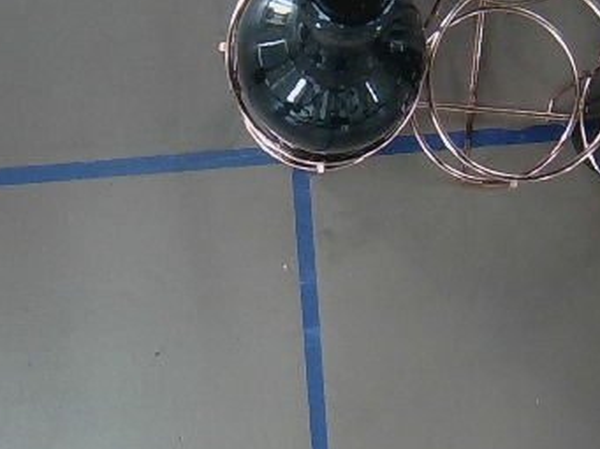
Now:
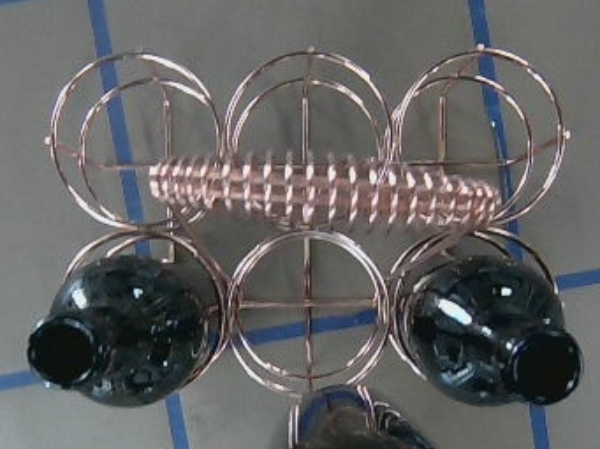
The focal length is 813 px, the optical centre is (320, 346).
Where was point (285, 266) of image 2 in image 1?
[451, 65]
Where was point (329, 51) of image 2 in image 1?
out of view
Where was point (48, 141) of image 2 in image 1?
out of view
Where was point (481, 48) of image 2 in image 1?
out of view
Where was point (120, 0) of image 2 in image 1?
out of view
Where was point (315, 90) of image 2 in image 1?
out of view
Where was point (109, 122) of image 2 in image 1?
out of view
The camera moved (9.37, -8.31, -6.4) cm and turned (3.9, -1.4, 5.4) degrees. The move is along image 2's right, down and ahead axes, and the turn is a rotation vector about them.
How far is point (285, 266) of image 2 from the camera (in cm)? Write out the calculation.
Match in image 1: (451, 65)
Lens distortion: small
Without the rotation = (451, 65) rotated by (-3.9, 1.4, -5.4) degrees = (444, 113)
Parallax in x = 444 - 285 = 159 px
Pixels from centre = 444 - 320 = 124 px
Depth = (focal length * move right - pixels from centre * move ahead) / parallax = (813 * 9.37 - 124 * (-6.4)) / 159 = (7617.81 - (-793.6)) / 159 = 8411.41 / 159 = 52.9 cm
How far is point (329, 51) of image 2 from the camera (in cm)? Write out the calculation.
Match in image 1: out of view, so can't triangulate
Estimated depth ~ 51.7 cm
